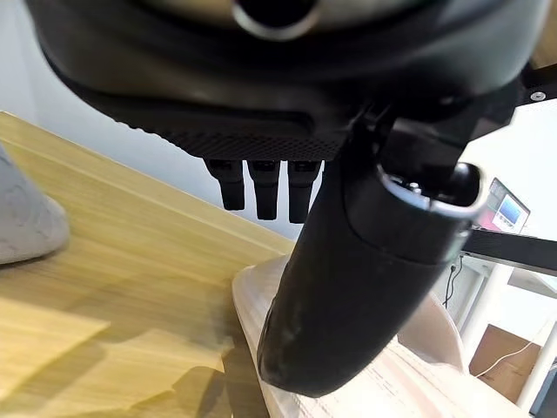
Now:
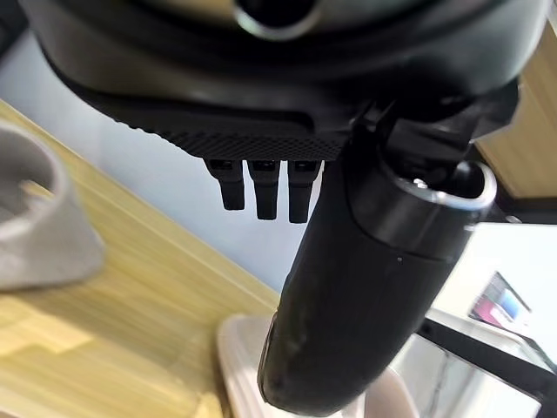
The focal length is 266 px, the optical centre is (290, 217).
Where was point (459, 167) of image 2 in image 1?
on the gripper
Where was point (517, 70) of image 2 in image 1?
on the gripper
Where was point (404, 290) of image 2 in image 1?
on the gripper
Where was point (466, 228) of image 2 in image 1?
on the gripper
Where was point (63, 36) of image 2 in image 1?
on the gripper
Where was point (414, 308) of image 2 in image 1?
on the gripper
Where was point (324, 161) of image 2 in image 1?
on the gripper
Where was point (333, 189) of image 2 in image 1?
on the gripper
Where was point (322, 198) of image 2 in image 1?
on the gripper
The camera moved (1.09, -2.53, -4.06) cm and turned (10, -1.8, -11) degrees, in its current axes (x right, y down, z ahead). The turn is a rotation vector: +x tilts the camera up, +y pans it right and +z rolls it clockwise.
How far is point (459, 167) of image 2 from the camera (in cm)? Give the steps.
Same point in image 1: it moves with the camera, so can't triangulate
Depth ≈ 6.1 cm
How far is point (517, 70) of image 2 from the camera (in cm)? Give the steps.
Same point in image 1: it moves with the camera, so can't triangulate
Depth ≈ 4.9 cm
